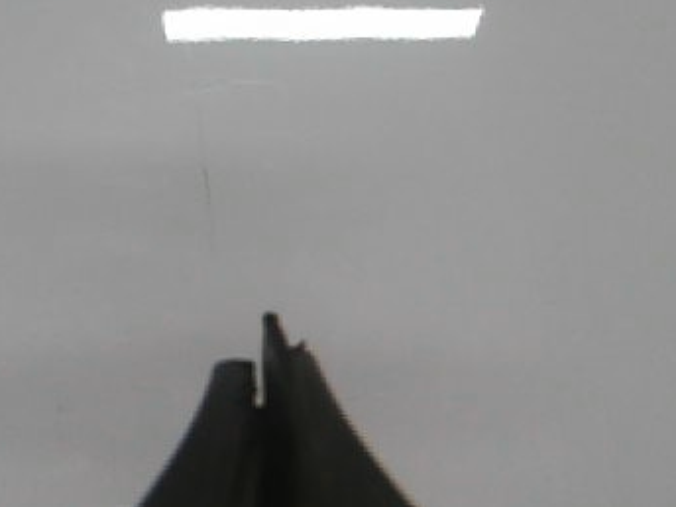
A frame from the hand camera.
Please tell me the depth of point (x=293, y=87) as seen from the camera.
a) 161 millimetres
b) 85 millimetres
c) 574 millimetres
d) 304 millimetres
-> d
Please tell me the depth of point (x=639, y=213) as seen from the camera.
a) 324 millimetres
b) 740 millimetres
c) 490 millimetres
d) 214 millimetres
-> a
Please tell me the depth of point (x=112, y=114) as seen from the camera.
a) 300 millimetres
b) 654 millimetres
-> a
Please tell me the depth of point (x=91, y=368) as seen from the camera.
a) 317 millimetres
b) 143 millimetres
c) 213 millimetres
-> a
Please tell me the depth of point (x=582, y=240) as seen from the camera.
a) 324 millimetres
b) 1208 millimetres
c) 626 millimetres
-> a
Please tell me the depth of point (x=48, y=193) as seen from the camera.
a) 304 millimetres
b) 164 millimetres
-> a
